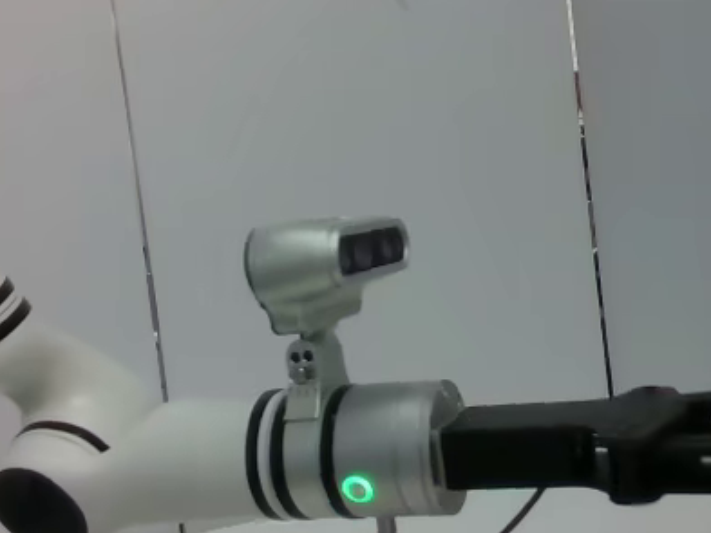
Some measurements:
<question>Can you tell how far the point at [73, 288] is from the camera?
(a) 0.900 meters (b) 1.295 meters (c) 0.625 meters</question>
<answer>a</answer>
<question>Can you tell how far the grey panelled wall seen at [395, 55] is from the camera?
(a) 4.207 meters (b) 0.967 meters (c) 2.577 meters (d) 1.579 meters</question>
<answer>b</answer>
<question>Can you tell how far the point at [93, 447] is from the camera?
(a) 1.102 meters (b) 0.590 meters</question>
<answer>b</answer>
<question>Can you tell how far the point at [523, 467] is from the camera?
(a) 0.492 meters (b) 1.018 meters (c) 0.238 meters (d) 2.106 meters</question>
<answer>a</answer>
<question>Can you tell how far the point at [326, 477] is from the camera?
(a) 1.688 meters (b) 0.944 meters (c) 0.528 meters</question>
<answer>c</answer>
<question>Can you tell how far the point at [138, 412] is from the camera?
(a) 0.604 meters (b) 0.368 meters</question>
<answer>a</answer>
